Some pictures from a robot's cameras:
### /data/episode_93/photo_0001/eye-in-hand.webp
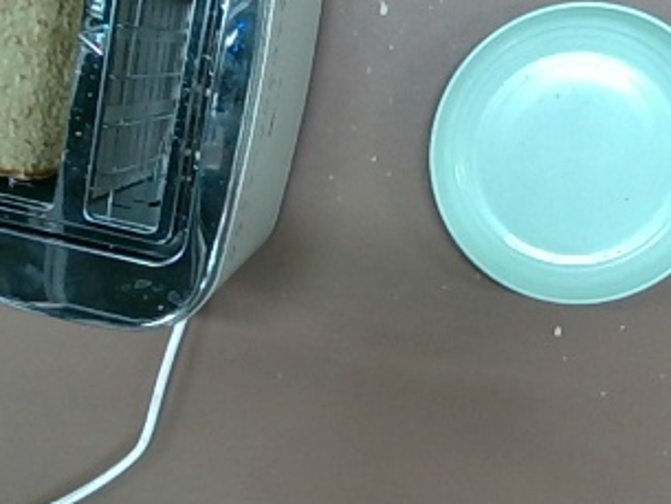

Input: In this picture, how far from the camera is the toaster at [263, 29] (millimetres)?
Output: 401 mm
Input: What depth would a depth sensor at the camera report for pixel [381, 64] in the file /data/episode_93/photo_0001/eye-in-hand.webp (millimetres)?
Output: 570 mm
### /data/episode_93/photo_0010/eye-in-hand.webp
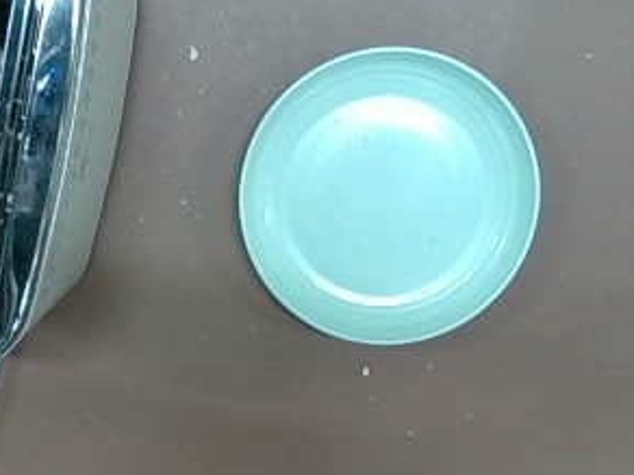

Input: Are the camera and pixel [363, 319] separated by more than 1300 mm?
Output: Nope
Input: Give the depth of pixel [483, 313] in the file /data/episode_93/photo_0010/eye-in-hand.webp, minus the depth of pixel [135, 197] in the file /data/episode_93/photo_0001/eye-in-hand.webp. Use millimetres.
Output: 171 mm
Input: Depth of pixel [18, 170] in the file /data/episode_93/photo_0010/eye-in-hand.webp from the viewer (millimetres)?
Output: 390 mm
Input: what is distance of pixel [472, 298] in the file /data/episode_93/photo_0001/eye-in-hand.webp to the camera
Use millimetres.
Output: 598 mm
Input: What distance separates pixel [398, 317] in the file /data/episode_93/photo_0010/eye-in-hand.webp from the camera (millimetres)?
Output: 591 mm
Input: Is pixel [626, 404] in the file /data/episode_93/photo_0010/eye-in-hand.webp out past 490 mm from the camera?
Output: Yep
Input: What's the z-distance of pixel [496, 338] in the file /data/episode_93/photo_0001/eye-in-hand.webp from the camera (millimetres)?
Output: 602 mm
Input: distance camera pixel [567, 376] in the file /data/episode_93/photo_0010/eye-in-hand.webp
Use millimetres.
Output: 623 mm
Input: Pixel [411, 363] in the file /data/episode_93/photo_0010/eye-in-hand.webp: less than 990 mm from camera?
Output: Yep
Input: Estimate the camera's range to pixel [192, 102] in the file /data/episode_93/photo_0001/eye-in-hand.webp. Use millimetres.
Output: 406 mm
